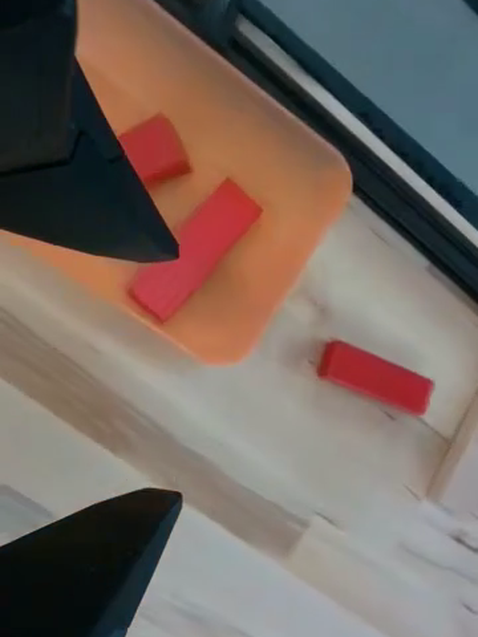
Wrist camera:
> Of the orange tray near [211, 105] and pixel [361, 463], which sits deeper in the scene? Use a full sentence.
From the camera's viewpoint, the farther of the orange tray near [211, 105] and pixel [361, 463] is pixel [361, 463].
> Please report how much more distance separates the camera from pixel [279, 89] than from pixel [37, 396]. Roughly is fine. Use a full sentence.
The depth gap between pixel [37, 396] and the farther pixel [279, 89] is 42 mm.
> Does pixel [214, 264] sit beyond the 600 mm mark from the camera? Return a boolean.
false
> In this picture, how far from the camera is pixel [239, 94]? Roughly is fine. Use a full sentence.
The depth of pixel [239, 94] is 222 mm.
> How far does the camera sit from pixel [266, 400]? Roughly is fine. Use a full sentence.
Measured from the camera, pixel [266, 400] is 269 mm away.
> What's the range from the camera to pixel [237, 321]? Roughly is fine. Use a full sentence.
Seen from the camera, pixel [237, 321] lies at a depth of 267 mm.
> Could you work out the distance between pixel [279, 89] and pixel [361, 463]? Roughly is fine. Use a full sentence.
A string stretched from pixel [279, 89] to pixel [361, 463] would measure 248 mm.
